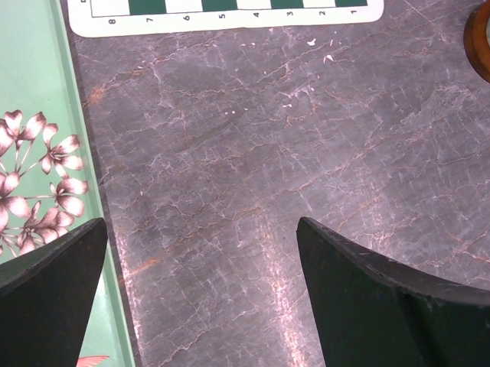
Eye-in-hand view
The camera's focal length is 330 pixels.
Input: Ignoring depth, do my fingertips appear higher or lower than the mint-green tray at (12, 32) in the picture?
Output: Lower
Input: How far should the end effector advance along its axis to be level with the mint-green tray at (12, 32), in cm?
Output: 22.8 cm
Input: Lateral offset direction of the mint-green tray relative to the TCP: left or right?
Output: Left
